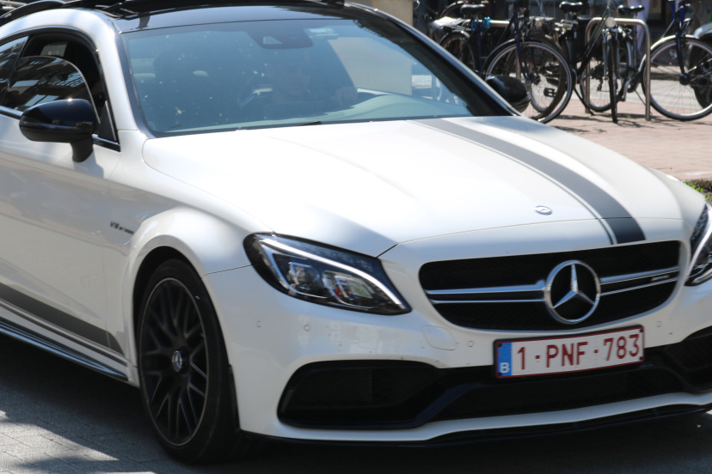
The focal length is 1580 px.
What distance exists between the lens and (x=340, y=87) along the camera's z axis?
5815mm

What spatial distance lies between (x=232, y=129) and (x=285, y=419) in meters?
1.25

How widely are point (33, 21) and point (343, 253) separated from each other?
242 centimetres

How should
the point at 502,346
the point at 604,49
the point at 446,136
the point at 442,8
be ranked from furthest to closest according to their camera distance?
the point at 442,8, the point at 604,49, the point at 446,136, the point at 502,346

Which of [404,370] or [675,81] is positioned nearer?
[404,370]

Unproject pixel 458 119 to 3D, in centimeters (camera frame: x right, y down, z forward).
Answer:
(38, -43, 578)

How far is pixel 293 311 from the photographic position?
451 centimetres

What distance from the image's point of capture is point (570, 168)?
5.17m

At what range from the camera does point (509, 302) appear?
4593 mm

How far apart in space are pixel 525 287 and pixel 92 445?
5.30 feet

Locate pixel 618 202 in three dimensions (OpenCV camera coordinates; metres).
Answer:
(0.81, -0.11, 4.92)

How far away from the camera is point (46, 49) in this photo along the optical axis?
244 inches

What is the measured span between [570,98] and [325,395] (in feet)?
35.5

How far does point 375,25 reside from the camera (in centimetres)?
633

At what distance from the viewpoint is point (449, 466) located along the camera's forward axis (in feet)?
16.3

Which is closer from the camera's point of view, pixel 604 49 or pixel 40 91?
pixel 40 91

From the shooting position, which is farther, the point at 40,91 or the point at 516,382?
the point at 40,91

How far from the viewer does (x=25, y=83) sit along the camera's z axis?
6.17 m

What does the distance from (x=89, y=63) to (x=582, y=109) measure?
10834 mm

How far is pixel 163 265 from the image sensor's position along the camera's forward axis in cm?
492

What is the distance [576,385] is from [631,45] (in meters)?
11.1

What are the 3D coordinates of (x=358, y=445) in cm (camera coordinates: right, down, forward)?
(1, 61, 459)

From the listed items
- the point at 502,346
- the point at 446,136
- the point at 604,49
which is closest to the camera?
the point at 502,346
